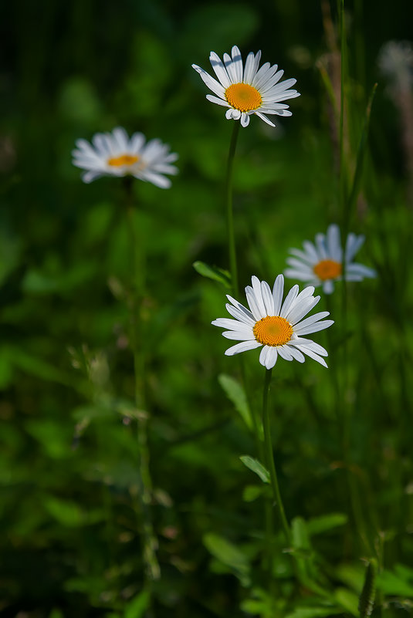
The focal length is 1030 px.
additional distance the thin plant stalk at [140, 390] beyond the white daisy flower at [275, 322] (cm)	10
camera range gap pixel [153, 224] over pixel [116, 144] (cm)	16
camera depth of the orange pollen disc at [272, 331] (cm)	38
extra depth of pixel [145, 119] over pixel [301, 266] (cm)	22
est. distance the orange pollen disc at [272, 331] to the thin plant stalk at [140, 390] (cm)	12
